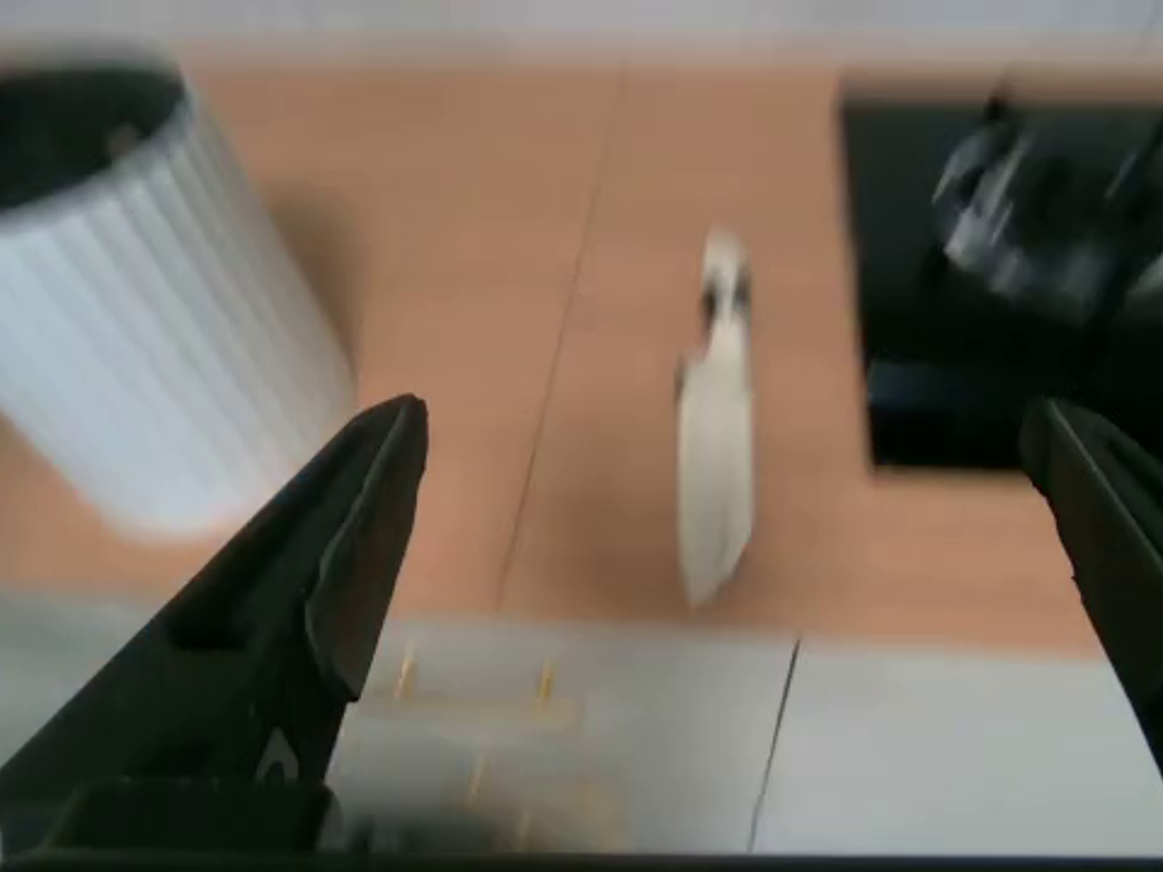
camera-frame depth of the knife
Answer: 0.468 metres.
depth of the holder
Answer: 0.324 metres.
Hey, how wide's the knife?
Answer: 0.044 metres.
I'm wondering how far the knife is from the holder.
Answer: 0.303 metres.
